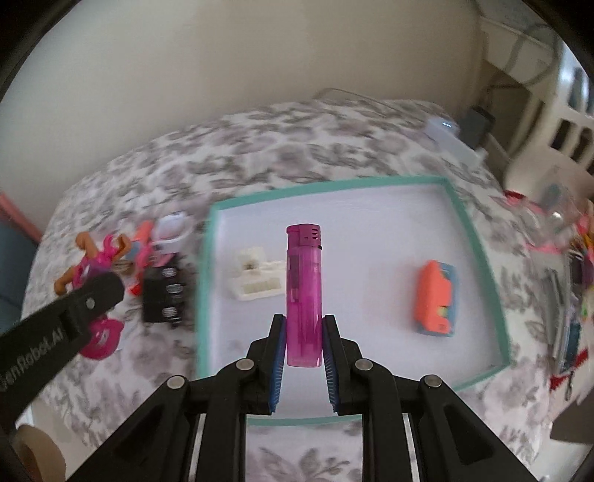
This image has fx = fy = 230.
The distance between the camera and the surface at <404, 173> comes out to 27.9 centimetres.
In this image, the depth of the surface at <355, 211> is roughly 25.6 centimetres.
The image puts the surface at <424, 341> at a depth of 18.7 centimetres.
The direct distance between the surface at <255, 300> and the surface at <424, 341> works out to 17.4 centimetres.
